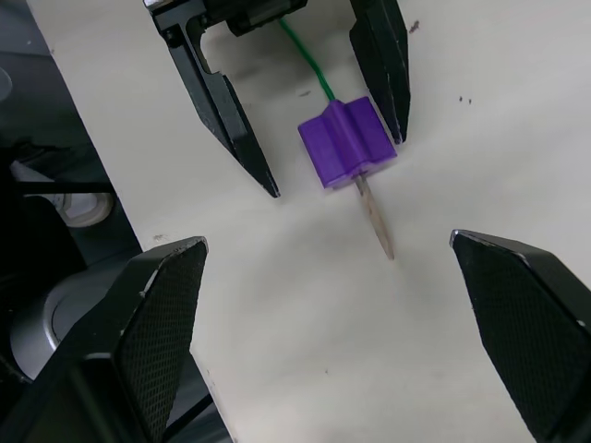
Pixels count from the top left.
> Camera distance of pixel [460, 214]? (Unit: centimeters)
16 cm
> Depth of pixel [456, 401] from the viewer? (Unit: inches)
6 in
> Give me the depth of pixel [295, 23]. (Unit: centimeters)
17 cm
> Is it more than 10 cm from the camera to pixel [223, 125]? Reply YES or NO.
YES
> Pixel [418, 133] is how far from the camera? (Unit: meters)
0.16 m
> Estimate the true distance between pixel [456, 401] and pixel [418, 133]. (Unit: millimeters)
114 mm
